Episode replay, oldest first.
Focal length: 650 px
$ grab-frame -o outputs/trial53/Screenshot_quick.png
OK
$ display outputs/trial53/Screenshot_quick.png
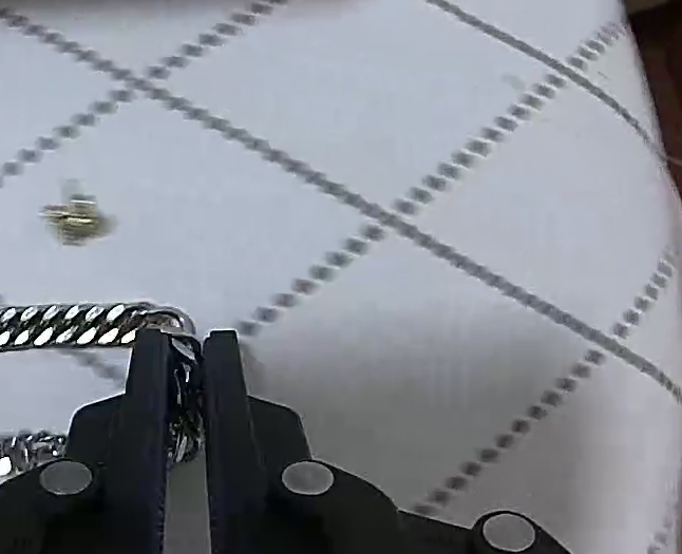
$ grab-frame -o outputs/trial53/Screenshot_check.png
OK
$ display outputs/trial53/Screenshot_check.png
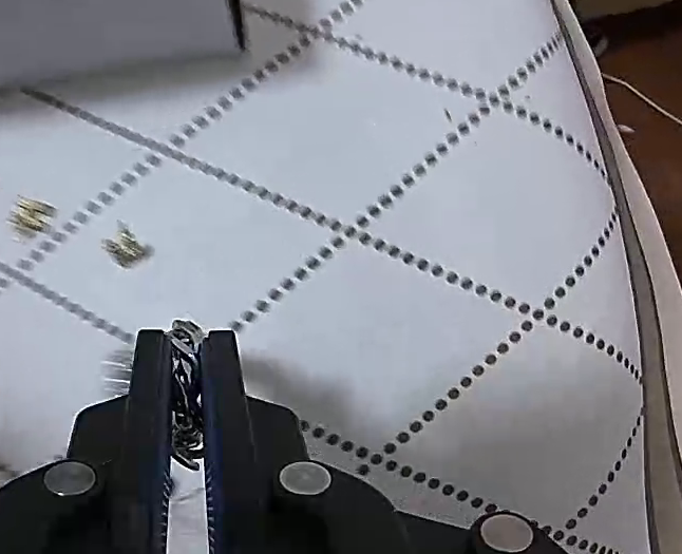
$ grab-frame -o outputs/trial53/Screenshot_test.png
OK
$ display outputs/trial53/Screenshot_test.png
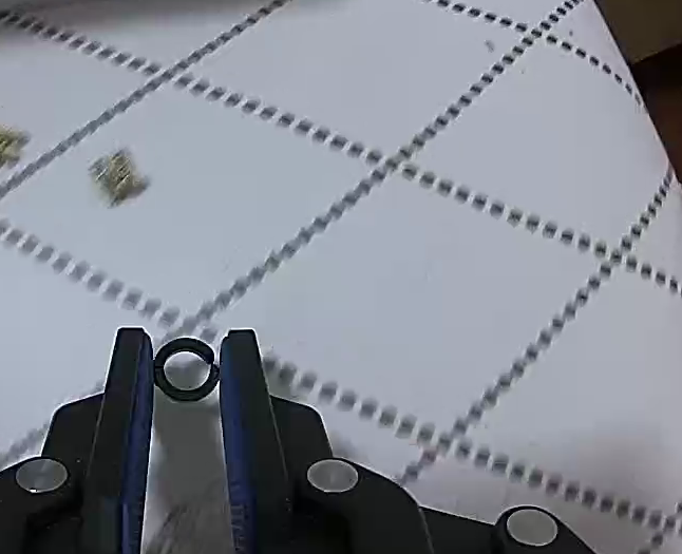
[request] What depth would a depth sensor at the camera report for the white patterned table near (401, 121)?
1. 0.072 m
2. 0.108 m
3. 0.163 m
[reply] 3
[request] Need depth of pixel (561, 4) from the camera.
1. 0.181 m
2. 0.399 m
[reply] 1
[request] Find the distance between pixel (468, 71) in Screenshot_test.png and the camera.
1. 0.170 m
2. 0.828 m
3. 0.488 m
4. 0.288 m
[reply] 1
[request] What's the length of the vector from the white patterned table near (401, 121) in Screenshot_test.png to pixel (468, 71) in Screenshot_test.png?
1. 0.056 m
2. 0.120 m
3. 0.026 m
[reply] 3
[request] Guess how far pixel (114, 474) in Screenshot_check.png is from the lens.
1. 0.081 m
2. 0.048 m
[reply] 1
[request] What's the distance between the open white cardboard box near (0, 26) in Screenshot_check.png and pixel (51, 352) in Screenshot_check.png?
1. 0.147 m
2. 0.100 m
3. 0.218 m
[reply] 2
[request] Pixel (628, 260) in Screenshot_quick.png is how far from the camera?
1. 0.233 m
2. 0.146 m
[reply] 2
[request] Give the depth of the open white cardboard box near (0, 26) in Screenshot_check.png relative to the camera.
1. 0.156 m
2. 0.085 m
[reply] 1
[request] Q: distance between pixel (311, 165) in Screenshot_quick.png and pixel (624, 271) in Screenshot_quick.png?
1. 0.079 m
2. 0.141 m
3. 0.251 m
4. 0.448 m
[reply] 1
